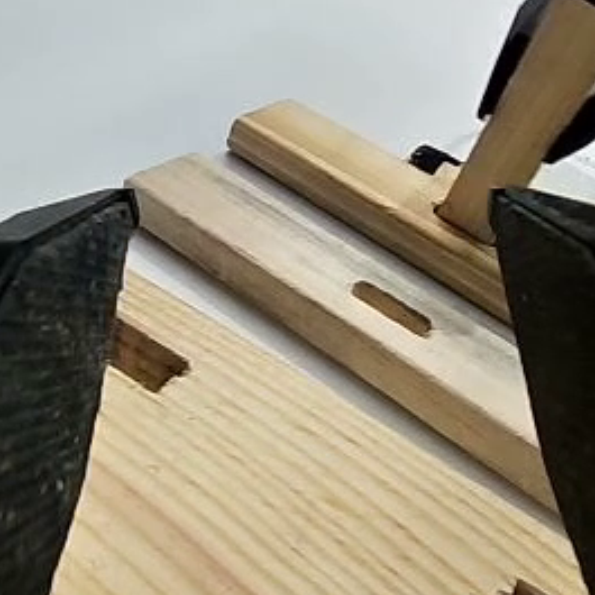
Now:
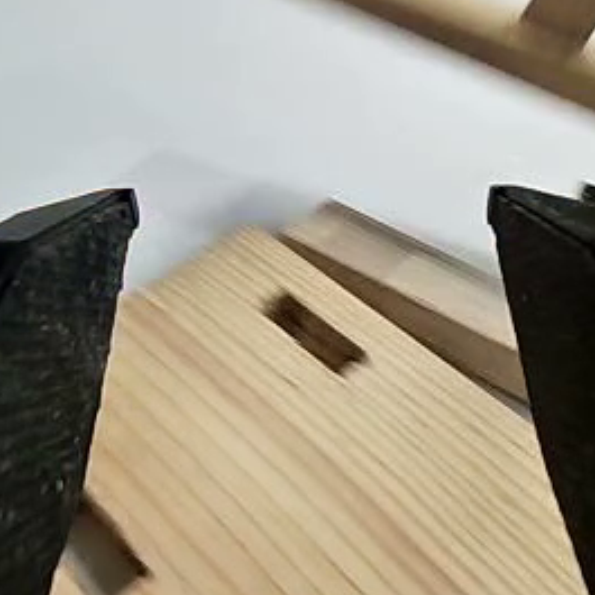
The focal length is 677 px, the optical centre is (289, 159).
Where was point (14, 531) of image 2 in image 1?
on the gripper
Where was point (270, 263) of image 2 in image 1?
hidden
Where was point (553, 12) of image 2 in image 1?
moved
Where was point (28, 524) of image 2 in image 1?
on the gripper
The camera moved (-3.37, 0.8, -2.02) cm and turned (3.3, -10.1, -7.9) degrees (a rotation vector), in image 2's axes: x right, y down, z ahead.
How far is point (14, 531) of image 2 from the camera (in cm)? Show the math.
Match in image 1: it moves with the camera, so can't triangulate
Depth ≈ 6.5 cm
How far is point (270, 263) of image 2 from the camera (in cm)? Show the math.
Match in image 1: hidden, so can't triangulate
Depth ≈ 24.1 cm
